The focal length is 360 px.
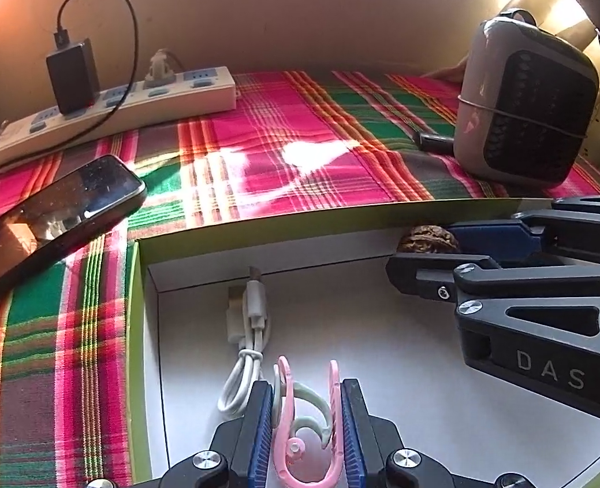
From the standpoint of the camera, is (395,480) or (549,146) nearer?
(395,480)

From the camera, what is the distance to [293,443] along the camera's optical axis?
9.6 cm

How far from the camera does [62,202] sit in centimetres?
19.4

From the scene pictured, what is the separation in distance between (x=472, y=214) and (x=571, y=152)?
0.481 ft

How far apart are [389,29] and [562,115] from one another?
1.002 feet

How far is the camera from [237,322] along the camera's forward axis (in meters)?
0.14

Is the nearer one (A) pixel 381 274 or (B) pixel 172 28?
(A) pixel 381 274

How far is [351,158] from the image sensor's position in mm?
256

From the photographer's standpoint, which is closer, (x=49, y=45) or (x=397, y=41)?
(x=49, y=45)

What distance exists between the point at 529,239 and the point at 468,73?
15.3 cm

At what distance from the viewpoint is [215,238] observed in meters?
0.15

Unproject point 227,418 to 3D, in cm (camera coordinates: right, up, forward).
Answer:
(-2.7, -6.3, 11.8)

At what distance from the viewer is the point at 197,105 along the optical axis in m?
0.30

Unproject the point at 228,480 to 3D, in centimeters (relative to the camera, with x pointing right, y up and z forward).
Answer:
(-1.7, -5.3, 6.7)

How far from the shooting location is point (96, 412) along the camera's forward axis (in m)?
0.12

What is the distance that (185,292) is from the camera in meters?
0.16

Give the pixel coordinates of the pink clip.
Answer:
[304,445]

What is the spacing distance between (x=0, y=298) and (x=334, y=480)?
0.650 feet
